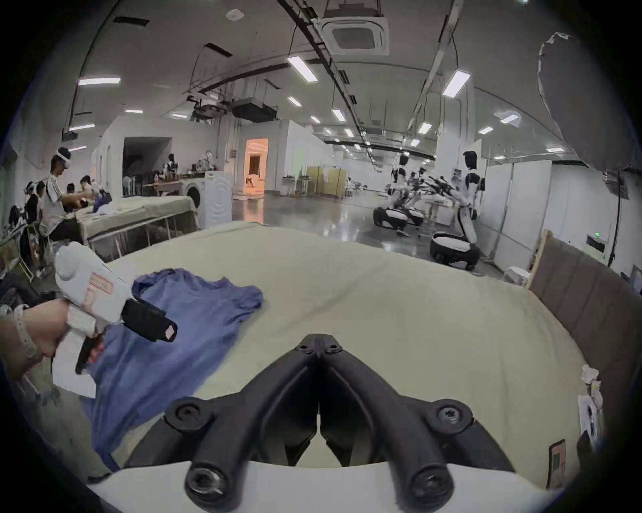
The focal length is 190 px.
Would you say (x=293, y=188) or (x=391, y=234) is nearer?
(x=391, y=234)

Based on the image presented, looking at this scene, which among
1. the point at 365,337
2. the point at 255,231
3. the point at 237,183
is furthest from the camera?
the point at 237,183

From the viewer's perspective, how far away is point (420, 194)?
4.14 meters

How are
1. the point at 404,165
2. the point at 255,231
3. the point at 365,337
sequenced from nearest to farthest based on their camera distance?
the point at 365,337 → the point at 255,231 → the point at 404,165

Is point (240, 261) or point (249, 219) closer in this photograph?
point (240, 261)

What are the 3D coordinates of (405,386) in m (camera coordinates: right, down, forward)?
(0.151, 0.232, 0.267)

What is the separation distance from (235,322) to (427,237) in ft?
12.71

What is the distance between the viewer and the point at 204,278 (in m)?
0.53

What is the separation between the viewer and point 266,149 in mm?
6674

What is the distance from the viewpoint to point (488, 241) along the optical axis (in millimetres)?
2535

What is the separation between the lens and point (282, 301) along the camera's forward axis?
47.3 cm

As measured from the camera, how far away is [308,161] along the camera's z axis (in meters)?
7.56

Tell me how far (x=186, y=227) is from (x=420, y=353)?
2.31m

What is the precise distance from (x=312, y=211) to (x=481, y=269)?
3.90 m

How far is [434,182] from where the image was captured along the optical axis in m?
1.98

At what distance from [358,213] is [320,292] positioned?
4.93 meters

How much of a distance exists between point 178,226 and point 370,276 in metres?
2.20

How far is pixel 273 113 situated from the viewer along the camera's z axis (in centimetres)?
577.0

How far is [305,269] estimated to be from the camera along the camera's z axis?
0.66m

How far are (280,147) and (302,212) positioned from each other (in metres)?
3.76

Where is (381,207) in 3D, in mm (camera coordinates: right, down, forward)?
(1222, -998, 3636)

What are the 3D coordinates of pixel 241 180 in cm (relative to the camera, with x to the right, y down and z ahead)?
(-334.2, -321.6, 714.0)

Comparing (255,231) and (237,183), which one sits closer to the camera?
(255,231)
